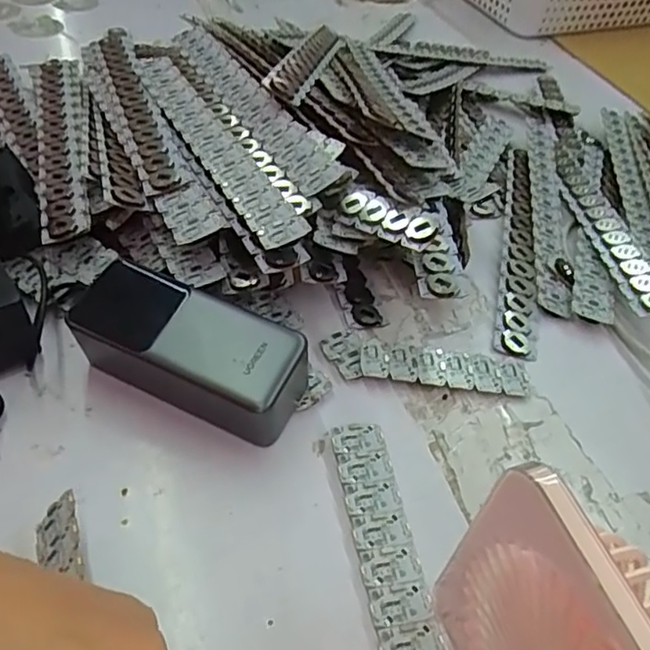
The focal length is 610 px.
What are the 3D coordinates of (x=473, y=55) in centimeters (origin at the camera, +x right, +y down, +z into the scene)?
(17.2, -31.1, 70.5)

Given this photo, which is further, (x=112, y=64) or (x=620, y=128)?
(x=620, y=128)

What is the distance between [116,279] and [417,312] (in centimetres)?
20.1

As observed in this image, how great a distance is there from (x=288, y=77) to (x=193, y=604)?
0.349 meters

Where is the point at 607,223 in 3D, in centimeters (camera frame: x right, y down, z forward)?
(22.3, -8.0, 48.0)

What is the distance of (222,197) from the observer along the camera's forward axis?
387 millimetres

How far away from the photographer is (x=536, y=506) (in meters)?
0.202

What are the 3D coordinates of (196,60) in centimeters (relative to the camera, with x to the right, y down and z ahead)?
(-10.3, -21.2, 48.9)

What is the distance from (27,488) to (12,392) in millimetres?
62

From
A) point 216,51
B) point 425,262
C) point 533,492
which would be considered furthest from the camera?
point 216,51

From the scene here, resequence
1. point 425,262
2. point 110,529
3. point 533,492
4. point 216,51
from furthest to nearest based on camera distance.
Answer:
point 216,51
point 425,262
point 110,529
point 533,492

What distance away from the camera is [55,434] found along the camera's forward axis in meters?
0.338

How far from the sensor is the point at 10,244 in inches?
15.20

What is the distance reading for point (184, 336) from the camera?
327 mm

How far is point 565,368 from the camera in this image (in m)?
0.402

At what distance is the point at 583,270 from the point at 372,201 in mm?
179

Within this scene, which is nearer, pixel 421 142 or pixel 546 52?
pixel 421 142

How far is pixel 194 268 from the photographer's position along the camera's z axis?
0.373 meters

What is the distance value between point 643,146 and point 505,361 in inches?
12.65

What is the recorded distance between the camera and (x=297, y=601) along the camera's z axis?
0.943 ft

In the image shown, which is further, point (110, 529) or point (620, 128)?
point (620, 128)

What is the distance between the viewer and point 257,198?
366mm

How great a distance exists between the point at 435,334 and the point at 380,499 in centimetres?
13.4
